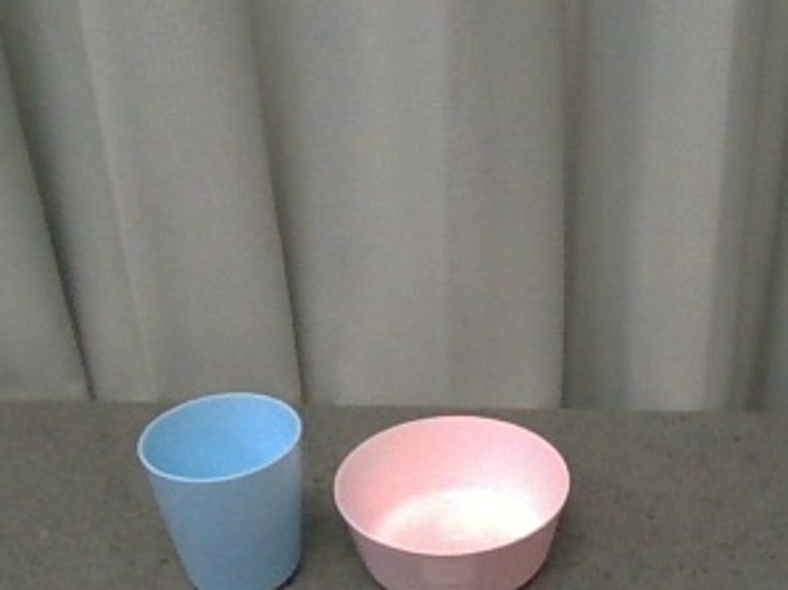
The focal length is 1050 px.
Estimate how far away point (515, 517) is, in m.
0.568
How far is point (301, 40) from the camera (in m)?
0.582
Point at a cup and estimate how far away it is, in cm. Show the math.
Position in the image: (249, 493)
Edge pixels: (156, 496), (301, 496)
Size in the image = 301 - 156 = 145 px
True size ≈ 6.7 cm
Distance = focal length · true size / size in the image = 1050 · 6.7 / 145 = 48.5 cm
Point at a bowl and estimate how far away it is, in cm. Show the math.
Position in the image: (446, 501)
Edge pixels: (341, 512), (560, 512)
Size in the image = 560 - 341 = 219 px
True size ≈ 11.2 cm
Distance = focal length · true size / size in the image = 1050 · 11.2 / 219 = 53.7 cm
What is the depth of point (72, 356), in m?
0.695
